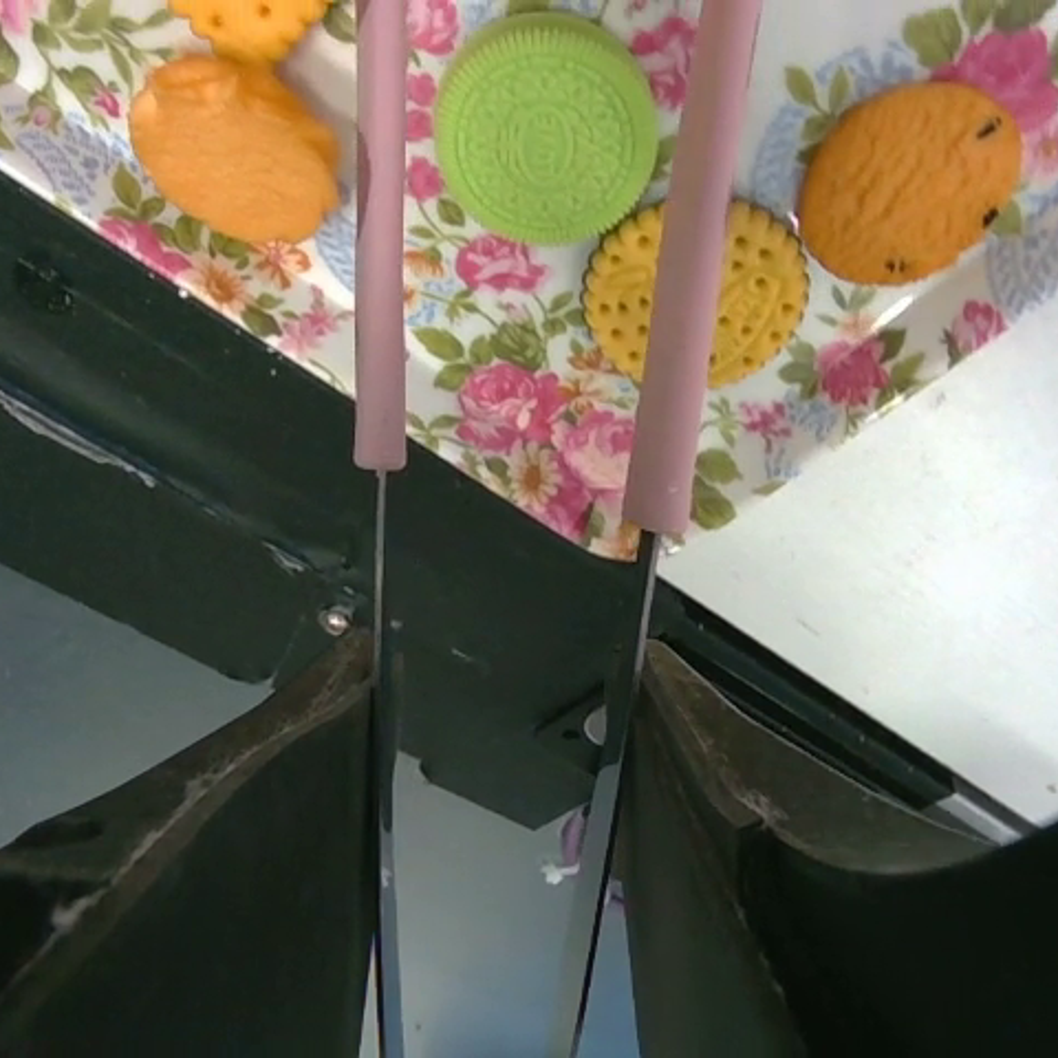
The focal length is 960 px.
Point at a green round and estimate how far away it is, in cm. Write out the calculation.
Position in the image: (543, 100)
Endpoints: (435, 128), (655, 128)
Apparent size = 655 - 435 = 220 px
Physical size ≈ 4.3 cm
Depth = focal length × physical size / apparent size = 960 × 4.3 / 220 = 18.8 cm
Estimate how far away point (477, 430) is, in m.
0.245
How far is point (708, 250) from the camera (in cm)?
11.5
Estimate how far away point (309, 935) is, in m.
0.084
